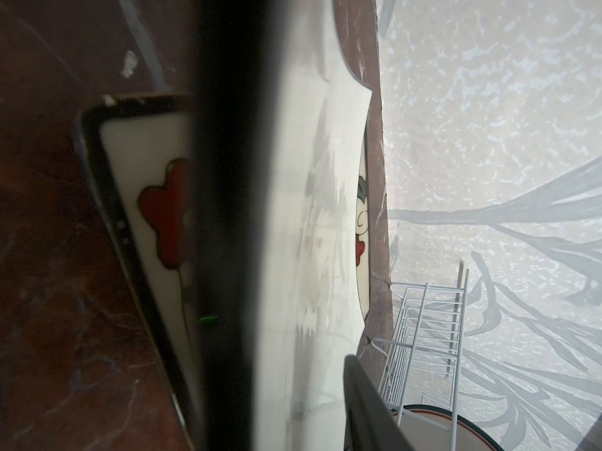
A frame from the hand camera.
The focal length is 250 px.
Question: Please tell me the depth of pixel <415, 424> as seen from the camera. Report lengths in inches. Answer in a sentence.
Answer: I'd say 11 in.

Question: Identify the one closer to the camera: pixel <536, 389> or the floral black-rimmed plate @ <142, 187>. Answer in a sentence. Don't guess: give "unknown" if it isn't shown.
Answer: The closer one is the floral black-rimmed plate @ <142, 187>.

